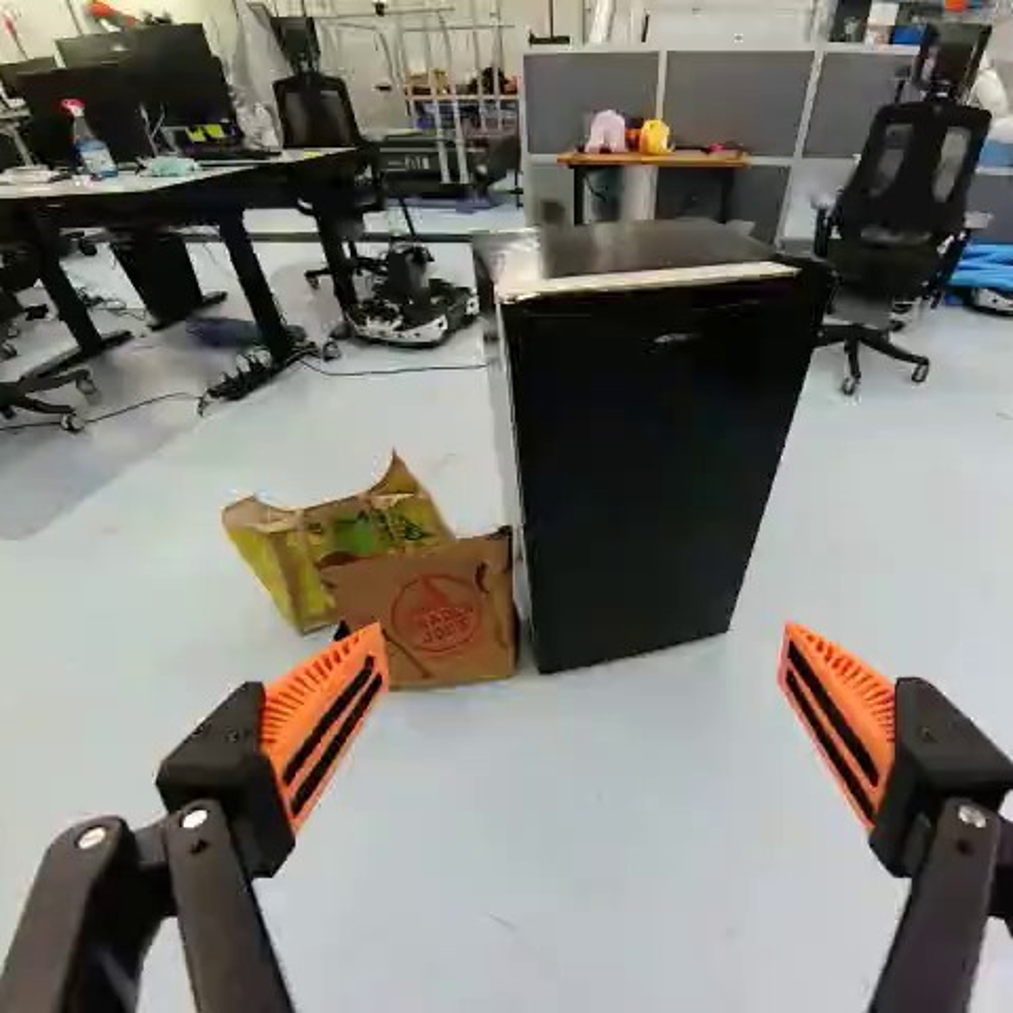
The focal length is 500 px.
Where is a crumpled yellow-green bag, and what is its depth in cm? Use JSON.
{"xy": [283, 558], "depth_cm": 113.6}
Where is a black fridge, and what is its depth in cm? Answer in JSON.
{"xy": [665, 446], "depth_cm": 77.3}
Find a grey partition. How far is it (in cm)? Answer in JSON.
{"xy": [739, 98], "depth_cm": 273.8}
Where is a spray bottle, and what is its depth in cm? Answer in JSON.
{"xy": [87, 146], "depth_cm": 177.4}
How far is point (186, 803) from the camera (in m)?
0.107
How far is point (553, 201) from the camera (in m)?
3.305
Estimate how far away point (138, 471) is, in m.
1.694
